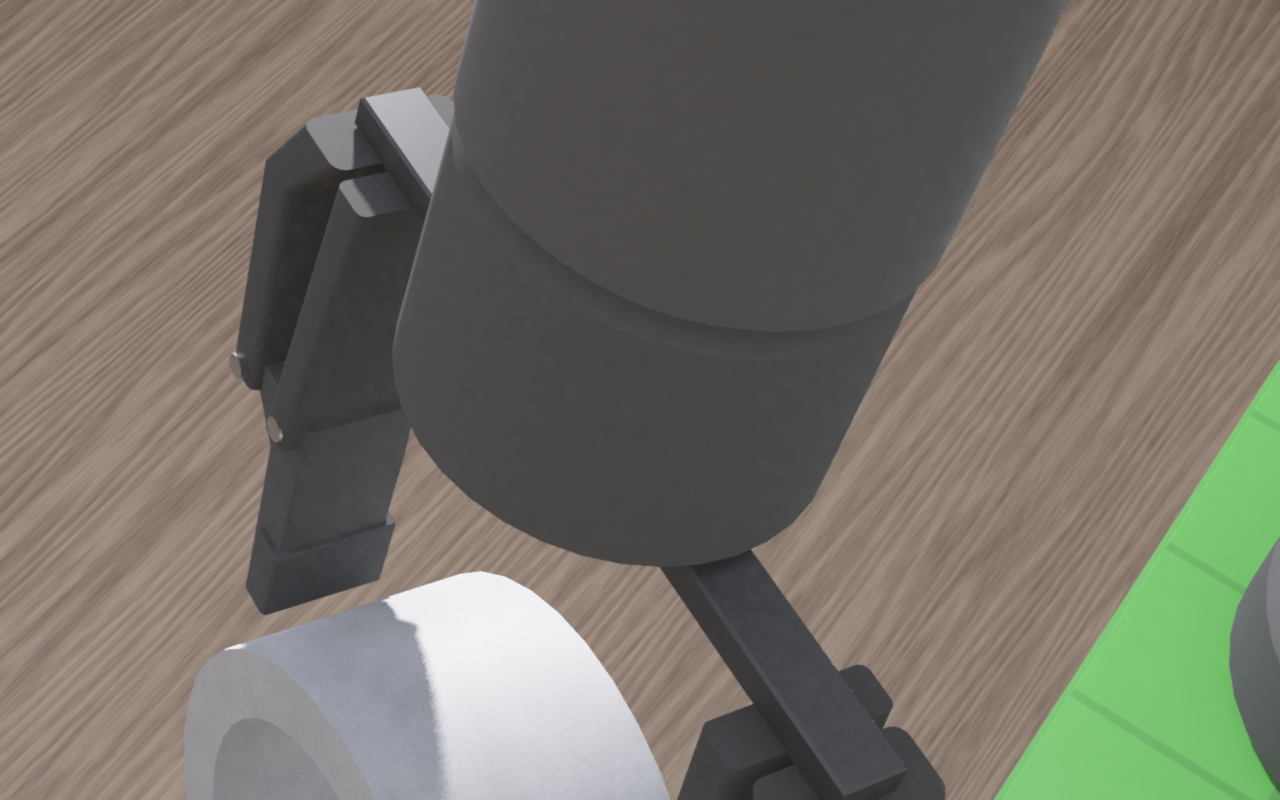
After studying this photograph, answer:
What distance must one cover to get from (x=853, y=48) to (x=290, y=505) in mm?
189

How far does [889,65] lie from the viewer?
0.24 m

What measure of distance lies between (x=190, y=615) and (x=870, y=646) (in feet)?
1.37

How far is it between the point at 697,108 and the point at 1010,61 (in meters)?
0.04

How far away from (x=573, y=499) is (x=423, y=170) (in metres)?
0.07

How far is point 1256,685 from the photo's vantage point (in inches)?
22.76

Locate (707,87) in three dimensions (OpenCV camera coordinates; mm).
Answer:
(7, -33, 245)

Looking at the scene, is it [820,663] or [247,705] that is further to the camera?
[247,705]

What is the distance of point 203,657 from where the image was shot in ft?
4.53

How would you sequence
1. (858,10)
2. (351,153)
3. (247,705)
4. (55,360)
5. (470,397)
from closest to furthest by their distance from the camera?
1. (858,10)
2. (470,397)
3. (351,153)
4. (247,705)
5. (55,360)

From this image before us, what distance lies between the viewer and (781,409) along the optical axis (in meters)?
0.28

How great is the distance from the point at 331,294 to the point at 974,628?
1.15 metres

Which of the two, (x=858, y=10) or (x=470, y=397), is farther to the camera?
(x=470, y=397)

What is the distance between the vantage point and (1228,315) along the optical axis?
1.66 m

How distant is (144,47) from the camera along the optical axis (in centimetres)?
167.1

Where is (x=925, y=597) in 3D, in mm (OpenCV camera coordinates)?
(181, 125, 1481)

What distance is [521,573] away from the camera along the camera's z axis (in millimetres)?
1449

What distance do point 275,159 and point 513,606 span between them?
9.0 centimetres

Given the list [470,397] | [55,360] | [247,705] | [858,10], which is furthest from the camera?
[55,360]

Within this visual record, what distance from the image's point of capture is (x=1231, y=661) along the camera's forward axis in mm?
594

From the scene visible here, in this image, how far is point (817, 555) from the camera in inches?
58.60

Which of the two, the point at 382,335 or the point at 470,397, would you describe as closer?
the point at 470,397

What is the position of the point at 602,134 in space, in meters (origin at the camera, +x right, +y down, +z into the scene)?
(-0.004, -0.029, 0.255)
